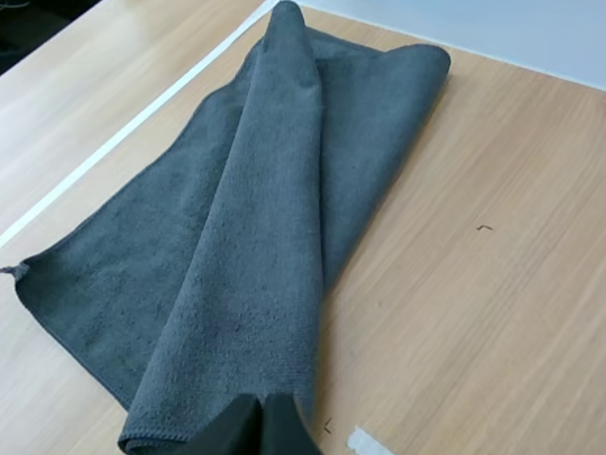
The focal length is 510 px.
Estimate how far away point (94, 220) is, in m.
0.386
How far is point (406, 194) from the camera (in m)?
0.347
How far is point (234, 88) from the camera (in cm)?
43.9
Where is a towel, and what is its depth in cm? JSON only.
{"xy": [255, 221], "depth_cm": 33.0}
